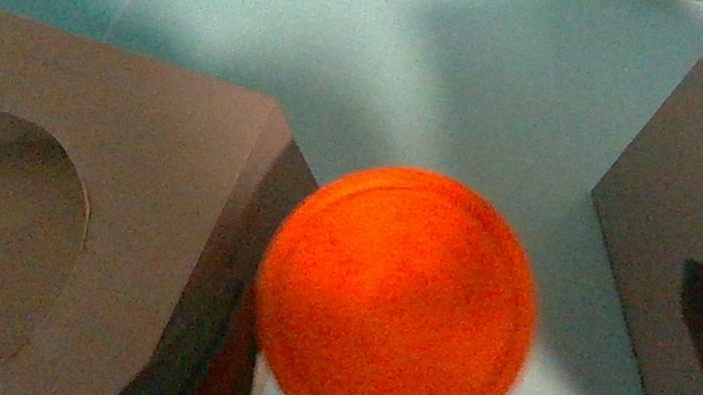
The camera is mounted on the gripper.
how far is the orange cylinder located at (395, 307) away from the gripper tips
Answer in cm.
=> 0.9
